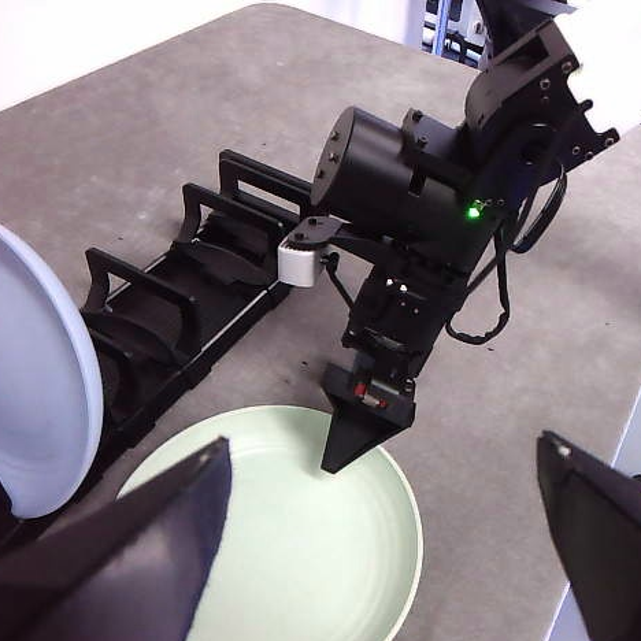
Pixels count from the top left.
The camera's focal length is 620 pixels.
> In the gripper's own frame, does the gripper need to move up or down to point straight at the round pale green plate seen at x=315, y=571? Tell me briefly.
It's down in the gripper's frame.
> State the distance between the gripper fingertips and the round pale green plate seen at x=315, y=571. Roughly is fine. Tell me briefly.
My estimate: 12 inches.
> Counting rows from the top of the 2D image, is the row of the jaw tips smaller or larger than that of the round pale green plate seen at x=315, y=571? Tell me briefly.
The row number is smaller for the jaw tips.
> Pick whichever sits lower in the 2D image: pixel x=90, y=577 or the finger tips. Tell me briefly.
Pixel x=90, y=577 is lower in the 2D image.
